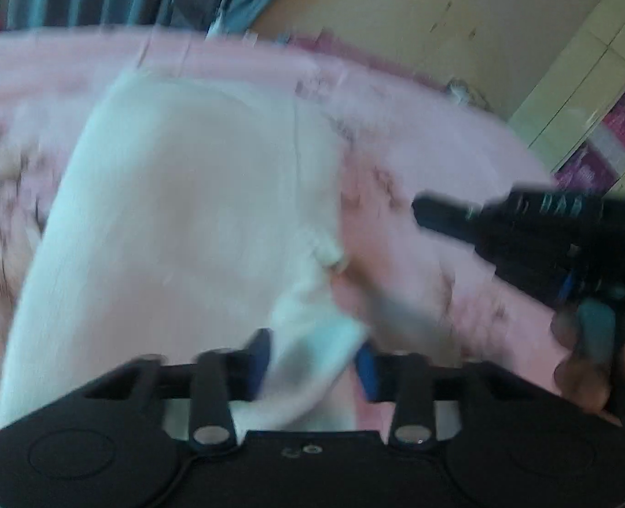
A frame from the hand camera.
Estimate the camera's range to the spot at pixel [303, 85]. Report lengths in meters.
The spot at pixel [303, 85] appears at a camera distance of 0.418 m.
Estimate the camera's range to the spot at pixel [284, 87]. Report lengths in meters.
The spot at pixel [284, 87] appears at a camera distance of 0.396 m.
Estimate the camera's range to the spot at pixel [98, 145]. Report lengths in meters.
The spot at pixel [98, 145] appears at a camera distance of 0.175 m.
Estimate the camera's range to the spot at pixel [65, 37]. Report lengths in meters.
The spot at pixel [65, 37] appears at a camera distance of 0.281 m.
Estimate the camera's range to the spot at pixel [69, 49]. Report lengths in meters.
The spot at pixel [69, 49] appears at a camera distance of 0.272 m.
Estimate the camera's range to the spot at pixel [218, 326]. Report lengths in meters.
The spot at pixel [218, 326] appears at a camera distance of 0.156 m.
What's the distance to the spot at pixel [456, 214] from the camera position (meters)?
The range from the camera to the spot at pixel [456, 214] is 0.199 m.
Work out how far the spot at pixel [98, 145] is from the spot at pixel [218, 326]. Report lengths in meters.
The actual distance between the spot at pixel [98, 145] and the spot at pixel [218, 326] is close to 0.137 m.
